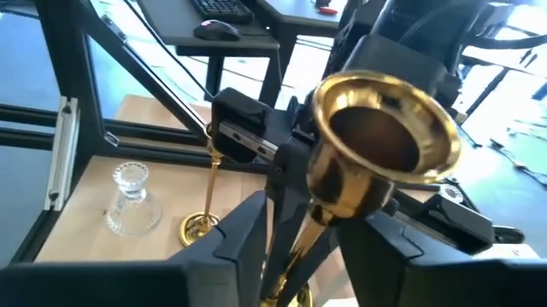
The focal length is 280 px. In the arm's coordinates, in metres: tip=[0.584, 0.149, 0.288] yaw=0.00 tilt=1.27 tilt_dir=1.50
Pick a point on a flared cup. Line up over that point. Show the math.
Flared cup: at (385, 128)
Spot straight below the gripper: (305, 200)
Offset right in the picture ≈ 0.012 m
Offset up in the picture ≈ -0.006 m (measured in the arm's xy plane; from this camera angle, the point appears above the landing spot)
Picture right, in the arm's axes = (cos(yaw), sin(yaw)) = (cos(0.00), sin(0.00)) = (1.000, 0.000)
Picture up, in the arm's axes = (-sin(yaw), cos(yaw)) = (0.000, 1.000)
Move = offset right × picture right + offset up × picture up = 0.012 × (1.000, 0.000) + (-0.006) × (0.000, 1.000) = (0.012, -0.006) m
Target = tip + move = (0.584, 0.149) + (0.012, -0.006) = (0.596, 0.143) m
Length of the move = √(0.012² + (-0.006)²) = 0.013 m
Lined up before moving (within 0.02 m)? 0.013 < 0.02, so yes
